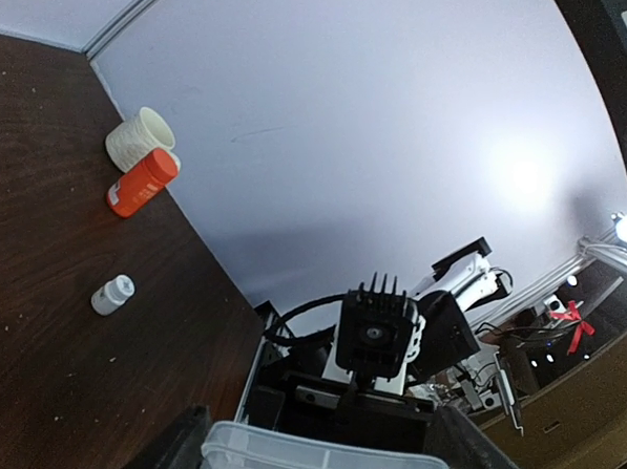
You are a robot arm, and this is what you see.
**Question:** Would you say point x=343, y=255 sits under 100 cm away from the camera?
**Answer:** Yes

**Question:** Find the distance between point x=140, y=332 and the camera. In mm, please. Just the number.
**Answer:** 386

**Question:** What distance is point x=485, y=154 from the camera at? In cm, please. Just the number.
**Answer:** 66.2

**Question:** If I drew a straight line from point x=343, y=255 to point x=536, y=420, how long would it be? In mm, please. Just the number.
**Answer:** 2540

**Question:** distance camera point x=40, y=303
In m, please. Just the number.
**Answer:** 0.273

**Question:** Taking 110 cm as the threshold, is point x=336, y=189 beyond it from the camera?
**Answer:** No

